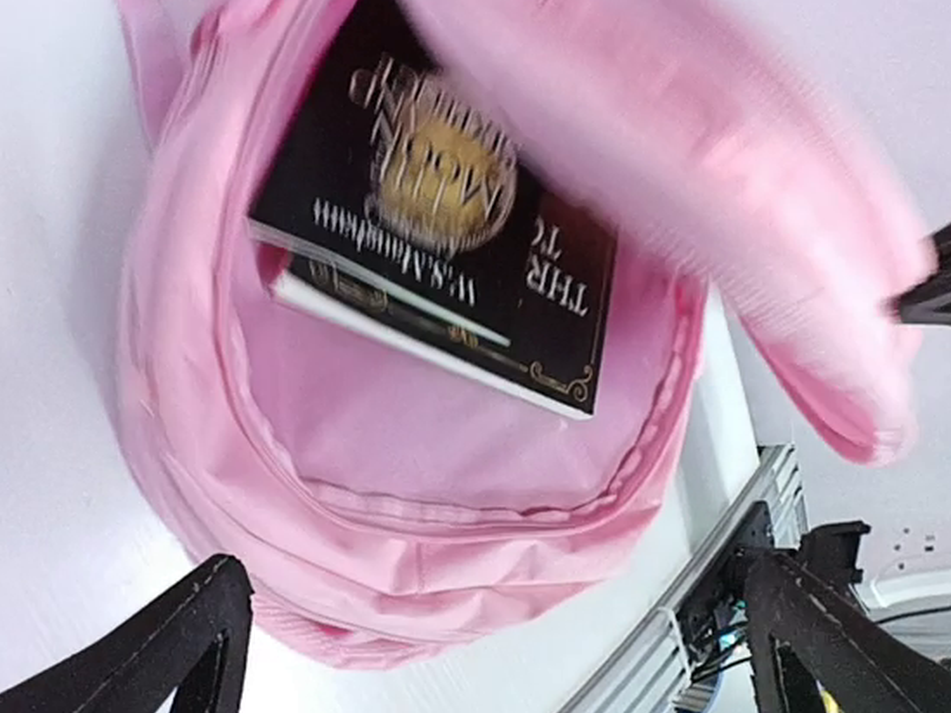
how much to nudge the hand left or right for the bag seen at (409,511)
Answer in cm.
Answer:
In the left-right direction, the bag is displaced from the claw by 3.9 cm to the left.
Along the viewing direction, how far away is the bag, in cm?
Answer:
The depth of the bag is 22.2 cm.
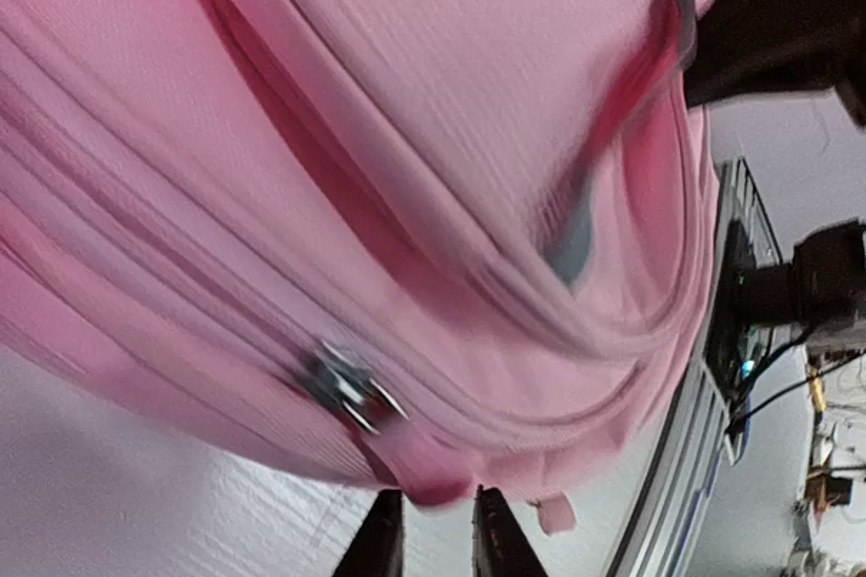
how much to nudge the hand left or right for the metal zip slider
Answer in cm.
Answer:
In the left-right direction, the metal zip slider is displaced from the claw by 2.2 cm to the left.
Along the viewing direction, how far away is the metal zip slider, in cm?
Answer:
The depth of the metal zip slider is 10.8 cm.
